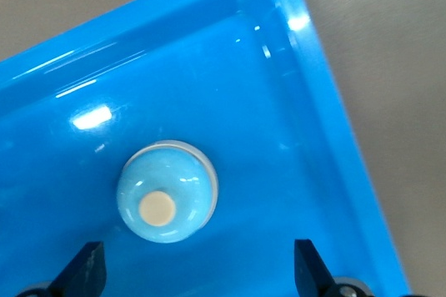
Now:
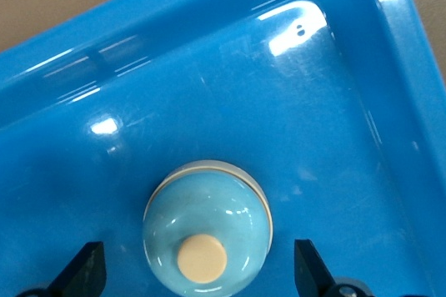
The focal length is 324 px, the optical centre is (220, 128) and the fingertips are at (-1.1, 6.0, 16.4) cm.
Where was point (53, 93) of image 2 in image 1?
[51, 86]
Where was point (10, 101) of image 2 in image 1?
[15, 93]
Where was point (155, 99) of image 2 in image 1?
[129, 92]
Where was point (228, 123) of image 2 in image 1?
[185, 112]
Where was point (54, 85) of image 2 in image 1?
[51, 80]
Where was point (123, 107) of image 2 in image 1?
[105, 98]
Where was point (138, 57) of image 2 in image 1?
[121, 57]
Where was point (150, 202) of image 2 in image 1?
[122, 171]
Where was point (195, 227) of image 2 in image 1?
[152, 186]
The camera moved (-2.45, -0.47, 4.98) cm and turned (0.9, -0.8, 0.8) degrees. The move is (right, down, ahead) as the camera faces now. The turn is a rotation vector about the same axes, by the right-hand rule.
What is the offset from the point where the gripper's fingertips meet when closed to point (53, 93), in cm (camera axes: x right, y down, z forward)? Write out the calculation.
Same point in image 1: (51, 86)
Lens distortion: small
Without the rotation = (51, 86) rotated by (-0.9, 0.8, -0.8) degrees = (56, 94)
Parallax in x = 56 - 53 = 3 px, too small to triangulate
Depth by eye: about 15.8 cm
Right of the camera = (x - centre x) * depth / focal length = (53 - 220) * 15.8 / 324 = -8.1 cm
Down from the camera = (y - centre y) * depth / focal length = (93 - 128) * 15.8 / 324 = -1.7 cm
Offset = (right, down, depth) - fingertips = (-8.1, -1.7, 15.8) - (-1.1, 6.0, 16.4) = (-7.0, -7.7, -0.6) cm
Between the fingers? no
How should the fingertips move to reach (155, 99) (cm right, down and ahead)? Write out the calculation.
Same point in image 1: (129, 92)
Lens distortion: small
Without the rotation = (129, 92) rotated by (-0.9, 0.8, -0.8) degrees = (134, 99)
Parallax in x = 134 - 155 = -21 px
Pixels from centre = 134 - 220 = -86 px
Depth = (focal length * move right - pixels from centre * move ahead) / parallax = (324 * (-2.45) - (-86) * 4.98) / (-21) = (-793.8 - (-428.28)) / (-21) = -365.52 / (-21) = 17.4 cm
Right of the camera = (x - centre x) * depth / focal length = (155 - 220) * 17.4 / 324 = -3.5 cm
Down from the camera = (y - centre y) * depth / focal length = (99 - 128) * 17.4 / 324 = -1.6 cm
Offset = (right, down, depth) - fingertips = (-3.5, -1.6, 17.4) - (-1.1, 6.0, 16.4) = (-2.4, -7.6, 1.0) cm
Between the fingers? no
